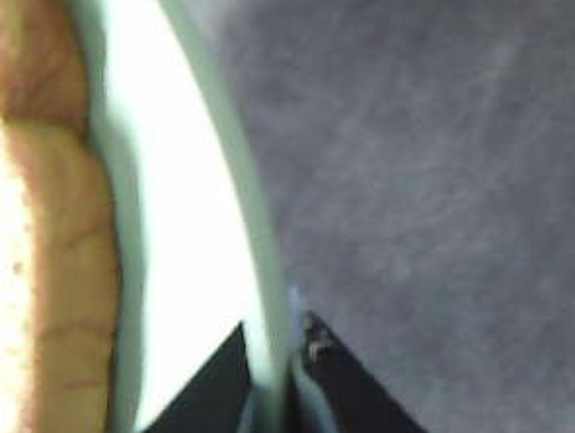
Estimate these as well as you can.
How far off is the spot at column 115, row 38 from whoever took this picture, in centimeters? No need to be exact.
About 15 cm
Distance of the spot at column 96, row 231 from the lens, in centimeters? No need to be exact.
About 16 cm
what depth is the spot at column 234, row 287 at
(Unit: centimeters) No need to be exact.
About 14 cm
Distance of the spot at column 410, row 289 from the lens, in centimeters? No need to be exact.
About 28 cm
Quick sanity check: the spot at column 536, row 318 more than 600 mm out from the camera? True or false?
False
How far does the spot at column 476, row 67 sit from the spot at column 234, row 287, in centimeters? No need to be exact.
About 16 cm
